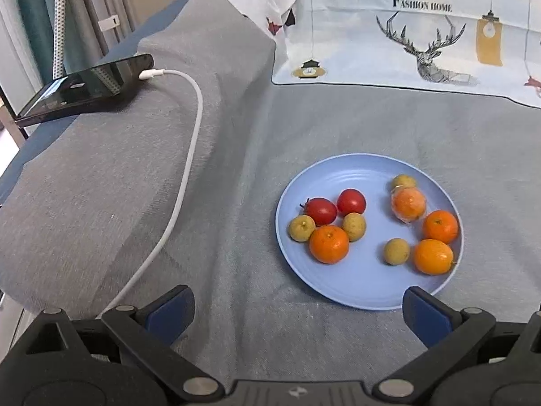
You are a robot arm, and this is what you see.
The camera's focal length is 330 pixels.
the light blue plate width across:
0.197 m
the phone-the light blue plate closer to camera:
the phone
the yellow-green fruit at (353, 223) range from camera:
0.333 m
